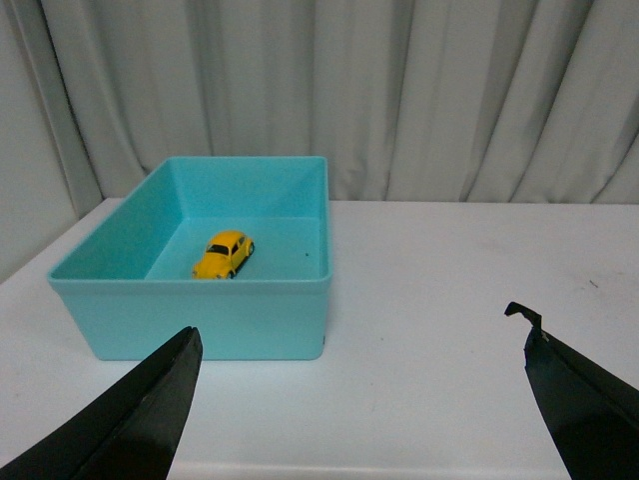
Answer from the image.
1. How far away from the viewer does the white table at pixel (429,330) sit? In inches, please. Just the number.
18
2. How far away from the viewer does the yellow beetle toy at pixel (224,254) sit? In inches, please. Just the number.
20
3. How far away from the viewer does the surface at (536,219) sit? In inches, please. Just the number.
27
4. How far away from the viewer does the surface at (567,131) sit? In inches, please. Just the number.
24
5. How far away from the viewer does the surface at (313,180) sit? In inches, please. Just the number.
24
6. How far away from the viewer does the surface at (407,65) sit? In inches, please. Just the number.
22
